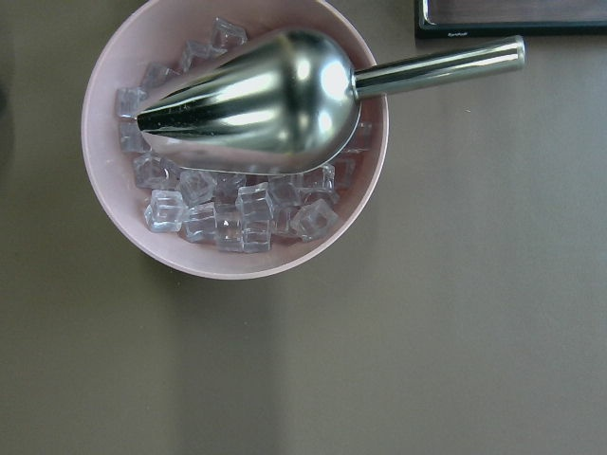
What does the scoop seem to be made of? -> Shiny metal
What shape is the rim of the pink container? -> The rim is round.
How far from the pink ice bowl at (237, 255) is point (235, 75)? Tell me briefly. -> The straight-line distance between point (235, 75) and the pink ice bowl at (237, 255) is 12.7 centimeters.
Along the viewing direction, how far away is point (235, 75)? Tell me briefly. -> From the viewpoint of this photo, point (235, 75) is 27.4 centimeters away.
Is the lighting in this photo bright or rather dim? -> Rather dim
